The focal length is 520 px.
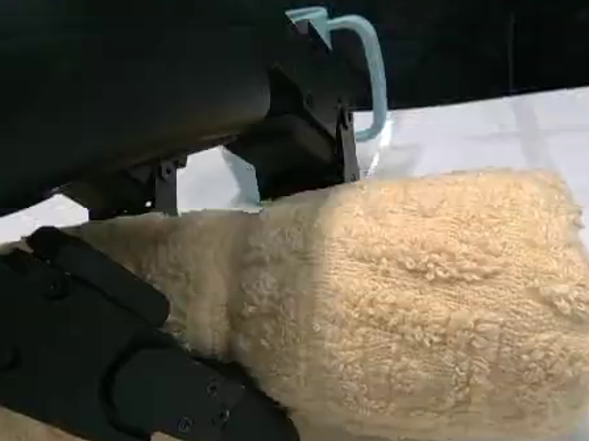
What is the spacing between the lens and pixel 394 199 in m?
0.11

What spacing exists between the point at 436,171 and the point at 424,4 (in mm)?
478

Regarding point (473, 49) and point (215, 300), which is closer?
point (215, 300)

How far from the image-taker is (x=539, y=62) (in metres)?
0.68

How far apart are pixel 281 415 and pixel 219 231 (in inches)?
1.73

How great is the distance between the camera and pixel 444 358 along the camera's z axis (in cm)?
9.8

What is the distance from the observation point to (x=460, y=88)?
0.74 m

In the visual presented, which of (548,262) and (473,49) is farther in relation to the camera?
(473,49)

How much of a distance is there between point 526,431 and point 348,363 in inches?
1.48

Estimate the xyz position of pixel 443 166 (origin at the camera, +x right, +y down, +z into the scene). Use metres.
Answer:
(0.089, -0.032, 0.316)

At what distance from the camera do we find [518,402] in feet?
0.32

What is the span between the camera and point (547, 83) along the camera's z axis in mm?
693

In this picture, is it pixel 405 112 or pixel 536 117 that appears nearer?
pixel 536 117

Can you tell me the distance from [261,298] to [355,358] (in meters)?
0.02

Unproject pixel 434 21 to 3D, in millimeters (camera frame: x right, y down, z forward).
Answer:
(185, -265, 711)

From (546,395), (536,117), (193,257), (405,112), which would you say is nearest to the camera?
(546,395)

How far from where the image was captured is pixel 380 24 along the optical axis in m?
0.74

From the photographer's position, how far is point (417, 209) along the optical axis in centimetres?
10.9

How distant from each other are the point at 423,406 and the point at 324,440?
0.06m

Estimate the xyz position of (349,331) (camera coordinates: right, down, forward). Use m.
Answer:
(0.011, 0.022, 0.103)

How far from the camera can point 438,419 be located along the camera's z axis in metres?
0.10

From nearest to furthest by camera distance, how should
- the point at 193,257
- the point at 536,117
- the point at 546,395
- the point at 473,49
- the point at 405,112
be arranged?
the point at 546,395 → the point at 193,257 → the point at 536,117 → the point at 405,112 → the point at 473,49
